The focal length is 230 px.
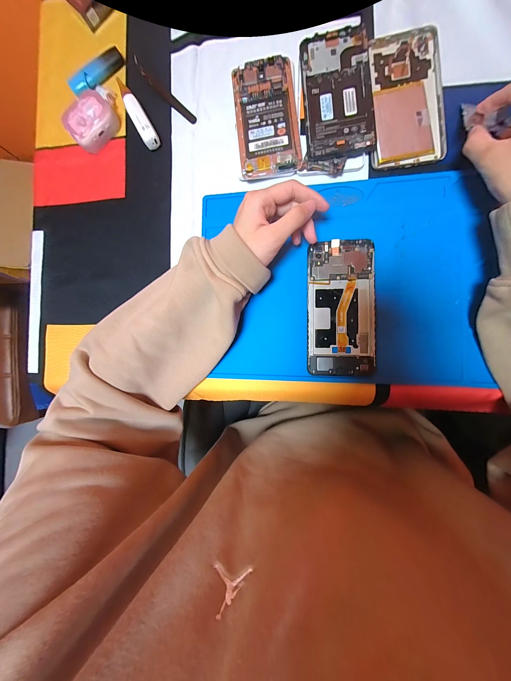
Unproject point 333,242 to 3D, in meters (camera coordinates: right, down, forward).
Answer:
(0.087, -0.108, 0.255)

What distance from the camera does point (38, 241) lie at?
33.4 cm

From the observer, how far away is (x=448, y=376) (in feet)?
0.782

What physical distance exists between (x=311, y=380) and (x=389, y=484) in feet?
0.552

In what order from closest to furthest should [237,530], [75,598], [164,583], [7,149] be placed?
[75,598]
[164,583]
[237,530]
[7,149]

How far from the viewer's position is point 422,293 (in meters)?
0.246

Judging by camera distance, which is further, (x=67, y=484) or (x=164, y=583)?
(x=67, y=484)

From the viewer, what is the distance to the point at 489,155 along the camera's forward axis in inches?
7.79

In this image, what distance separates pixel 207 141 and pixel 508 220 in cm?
33.0

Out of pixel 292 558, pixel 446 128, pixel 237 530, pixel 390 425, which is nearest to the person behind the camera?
pixel 292 558

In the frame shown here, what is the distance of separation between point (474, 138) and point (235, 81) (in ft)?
0.872

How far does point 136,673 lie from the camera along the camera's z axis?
0.129 meters

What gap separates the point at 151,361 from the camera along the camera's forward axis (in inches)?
9.88

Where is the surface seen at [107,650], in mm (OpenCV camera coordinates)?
(-82, 171, 126)

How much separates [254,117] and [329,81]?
0.299 ft

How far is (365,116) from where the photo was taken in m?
0.252

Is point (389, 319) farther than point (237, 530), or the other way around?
point (389, 319)

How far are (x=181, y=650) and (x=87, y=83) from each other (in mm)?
597

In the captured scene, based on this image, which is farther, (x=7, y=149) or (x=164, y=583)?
(x=7, y=149)

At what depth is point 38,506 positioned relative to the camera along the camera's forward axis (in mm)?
178

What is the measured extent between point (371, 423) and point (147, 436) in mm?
328

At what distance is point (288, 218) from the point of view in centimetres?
20.8

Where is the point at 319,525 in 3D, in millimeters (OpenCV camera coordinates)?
(61, 175, 217)
